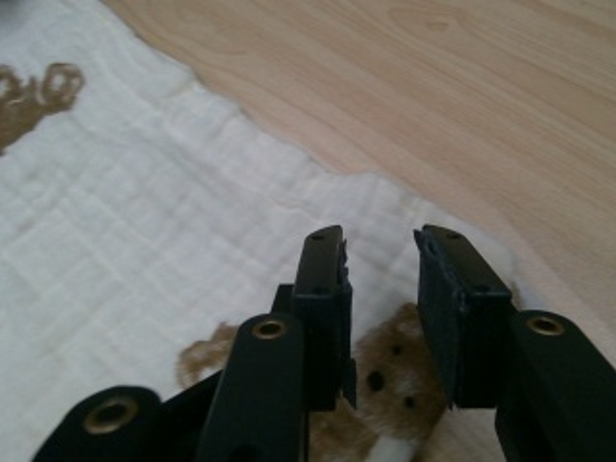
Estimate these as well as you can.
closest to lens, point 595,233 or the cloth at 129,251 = point 595,233
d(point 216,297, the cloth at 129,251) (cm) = 3.7
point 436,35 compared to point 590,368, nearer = point 590,368
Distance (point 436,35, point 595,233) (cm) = 10.5
